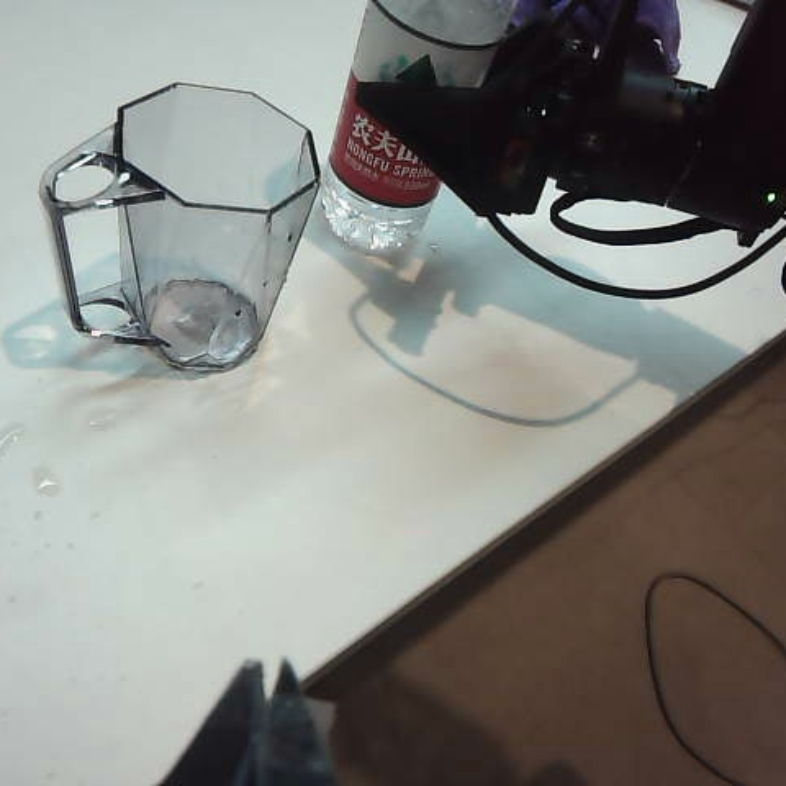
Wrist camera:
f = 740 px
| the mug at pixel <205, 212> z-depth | 28 cm |
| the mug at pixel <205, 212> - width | 10 cm |
